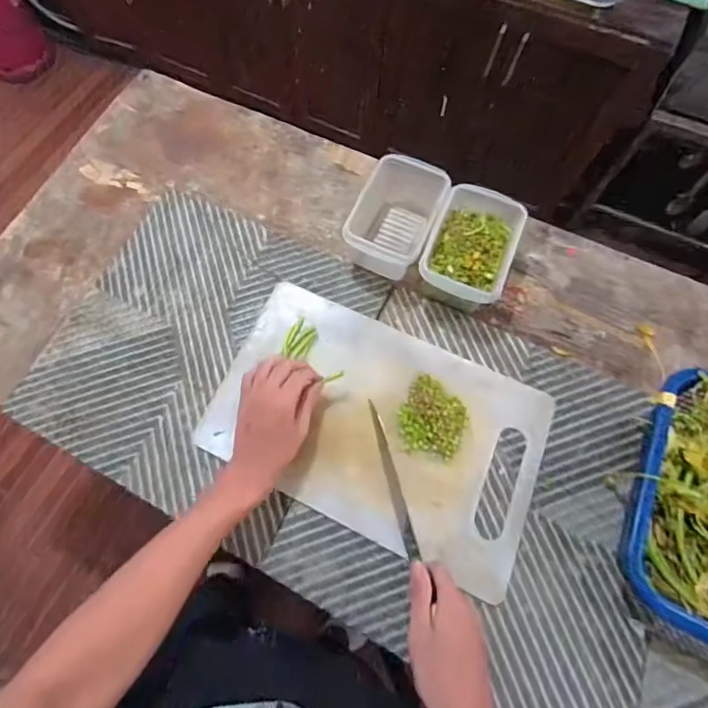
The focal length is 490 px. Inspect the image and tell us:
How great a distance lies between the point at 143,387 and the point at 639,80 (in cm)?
123.8

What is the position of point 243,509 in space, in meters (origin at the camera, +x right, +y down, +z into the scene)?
(-0.116, 0.152, 0.526)

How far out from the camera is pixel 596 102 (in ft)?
3.84

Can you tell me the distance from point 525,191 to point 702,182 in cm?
41.2

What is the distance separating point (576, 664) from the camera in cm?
60.4

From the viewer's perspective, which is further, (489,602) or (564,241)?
(564,241)

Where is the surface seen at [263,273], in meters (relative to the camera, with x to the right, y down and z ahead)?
(-0.135, -0.123, 0.704)

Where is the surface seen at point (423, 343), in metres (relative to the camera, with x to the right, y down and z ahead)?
(0.089, -0.021, 0.670)

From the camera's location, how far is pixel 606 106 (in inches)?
45.80

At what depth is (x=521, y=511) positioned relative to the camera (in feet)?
2.07

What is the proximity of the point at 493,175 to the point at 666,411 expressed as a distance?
103.2 cm

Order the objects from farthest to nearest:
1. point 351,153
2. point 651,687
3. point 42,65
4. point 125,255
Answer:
point 42,65 > point 351,153 > point 125,255 > point 651,687

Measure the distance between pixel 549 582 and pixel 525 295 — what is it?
347mm

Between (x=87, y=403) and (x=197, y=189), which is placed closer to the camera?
(x=87, y=403)

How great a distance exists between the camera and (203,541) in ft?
1.65

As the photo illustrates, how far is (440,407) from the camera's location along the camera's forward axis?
25.18 inches

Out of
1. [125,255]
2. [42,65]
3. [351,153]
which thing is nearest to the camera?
[125,255]

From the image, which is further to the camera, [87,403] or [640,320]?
[640,320]

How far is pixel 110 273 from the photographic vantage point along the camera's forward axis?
693 mm

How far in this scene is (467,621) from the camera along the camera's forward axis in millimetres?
529

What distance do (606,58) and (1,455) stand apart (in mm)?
1996

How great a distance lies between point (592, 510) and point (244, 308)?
495mm

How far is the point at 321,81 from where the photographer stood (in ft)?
4.87
